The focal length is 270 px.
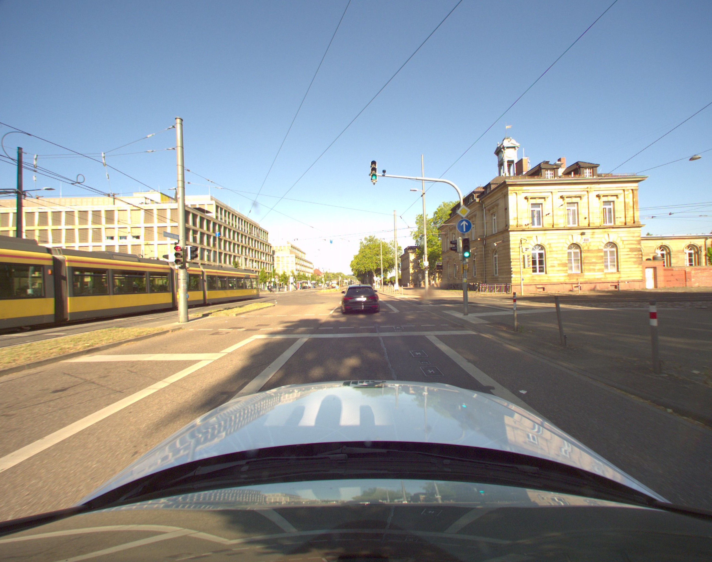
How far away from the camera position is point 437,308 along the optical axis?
13866 mm

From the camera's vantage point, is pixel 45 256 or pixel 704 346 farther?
pixel 45 256

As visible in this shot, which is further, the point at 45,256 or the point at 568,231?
the point at 568,231

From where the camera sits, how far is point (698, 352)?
15.7 feet

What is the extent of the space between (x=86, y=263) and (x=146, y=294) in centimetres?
362

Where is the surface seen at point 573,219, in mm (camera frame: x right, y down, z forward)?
(19924, -5577, 25036)

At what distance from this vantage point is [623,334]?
250 inches

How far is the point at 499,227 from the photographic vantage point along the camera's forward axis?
26959 millimetres

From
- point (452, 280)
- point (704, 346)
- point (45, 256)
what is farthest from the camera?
point (452, 280)

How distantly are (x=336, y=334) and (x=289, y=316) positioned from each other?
528 centimetres

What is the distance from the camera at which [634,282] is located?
80.6ft

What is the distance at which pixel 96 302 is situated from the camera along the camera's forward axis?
1243cm

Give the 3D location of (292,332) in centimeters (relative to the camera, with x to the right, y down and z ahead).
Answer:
(-215, 165, 842)

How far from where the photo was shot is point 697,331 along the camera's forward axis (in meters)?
6.16

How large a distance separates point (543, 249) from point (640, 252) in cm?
1542

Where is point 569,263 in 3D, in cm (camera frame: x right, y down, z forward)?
(1928, -146, 2467)

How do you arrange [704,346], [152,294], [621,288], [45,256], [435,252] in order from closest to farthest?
[704,346] < [45,256] < [152,294] < [621,288] < [435,252]

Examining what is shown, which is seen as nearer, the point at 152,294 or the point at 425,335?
the point at 425,335

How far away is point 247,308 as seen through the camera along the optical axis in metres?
16.4

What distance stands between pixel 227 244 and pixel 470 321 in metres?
79.1

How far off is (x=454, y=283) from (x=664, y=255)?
903 inches

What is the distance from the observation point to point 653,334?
621 centimetres

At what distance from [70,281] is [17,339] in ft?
12.9
